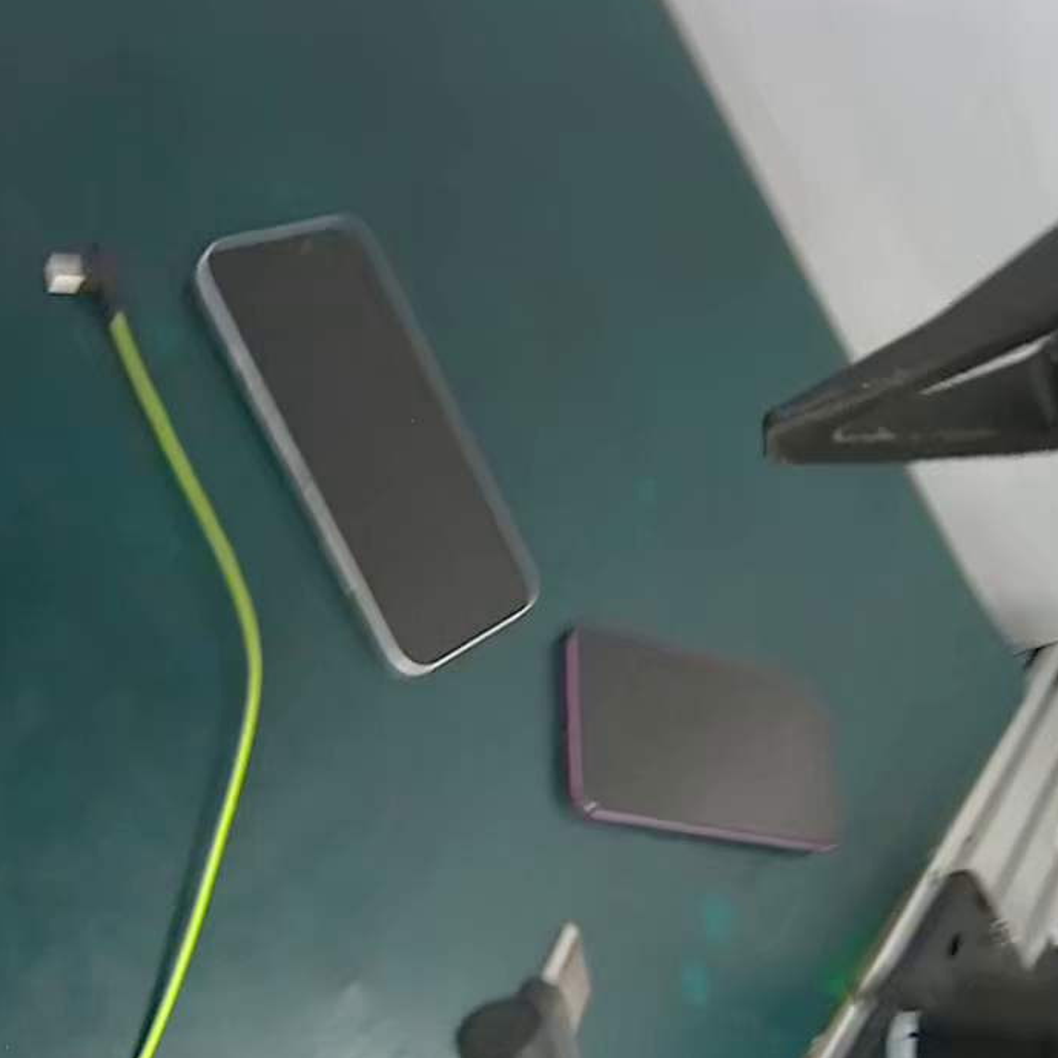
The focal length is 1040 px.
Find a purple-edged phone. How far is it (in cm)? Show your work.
Pixel: (697, 737)
Edge pixels: (686, 834), (714, 658)
Size in the image = √((714 - 686)² + (834 - 658)²) = 178 px
Real size ≈ 7.6 cm
Distance from the camera = focal length · real size / size in the image = 1040 · 7.6 / 178 = 44.4 cm
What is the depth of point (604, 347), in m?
0.456
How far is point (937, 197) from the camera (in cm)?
58.7
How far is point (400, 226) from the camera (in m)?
0.399
